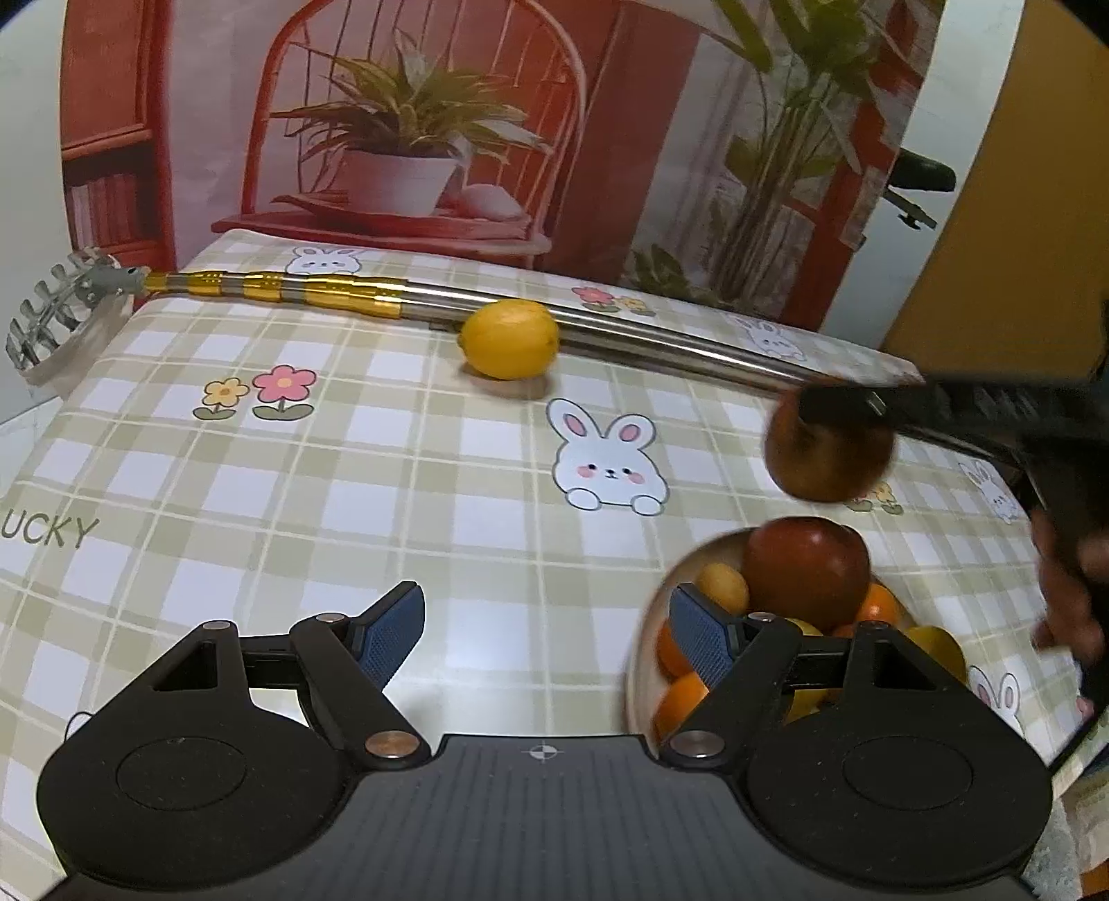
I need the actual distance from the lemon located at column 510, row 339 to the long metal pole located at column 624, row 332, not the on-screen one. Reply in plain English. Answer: About 0.114 m apart.
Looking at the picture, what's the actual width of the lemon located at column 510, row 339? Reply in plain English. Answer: I'd put it at 0.064 m.
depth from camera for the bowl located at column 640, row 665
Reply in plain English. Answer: Its depth is about 0.191 m.
